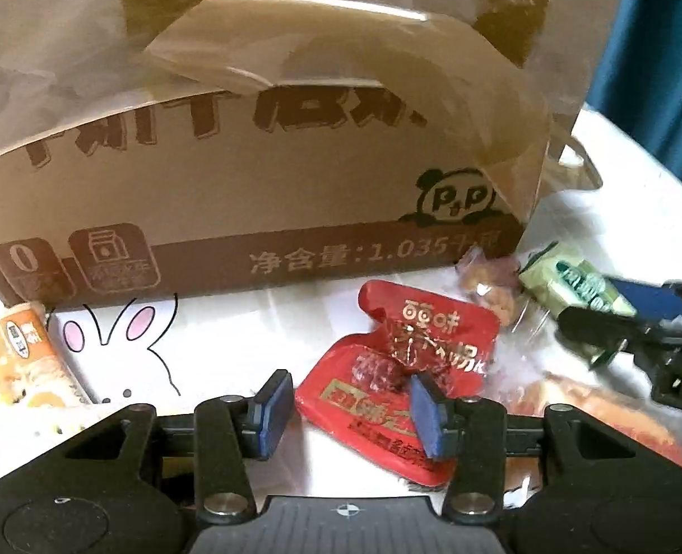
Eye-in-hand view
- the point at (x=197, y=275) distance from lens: 7.8 inches
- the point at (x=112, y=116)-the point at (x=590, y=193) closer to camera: the point at (x=112, y=116)
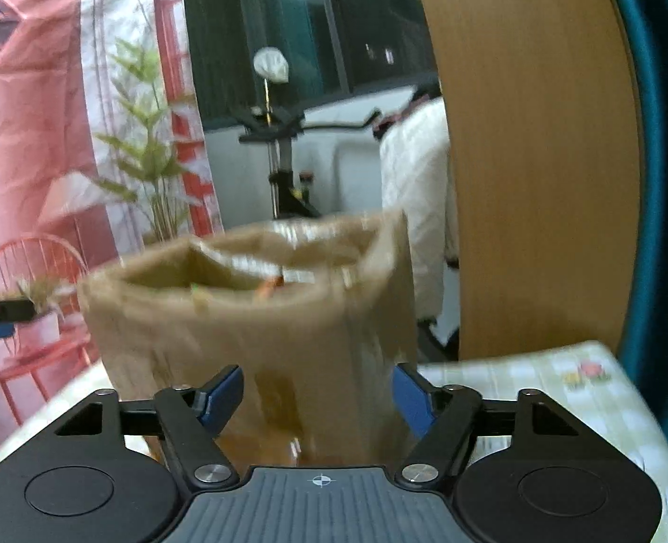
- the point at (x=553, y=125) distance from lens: 15.6 inches
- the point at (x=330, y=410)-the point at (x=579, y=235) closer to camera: the point at (x=330, y=410)
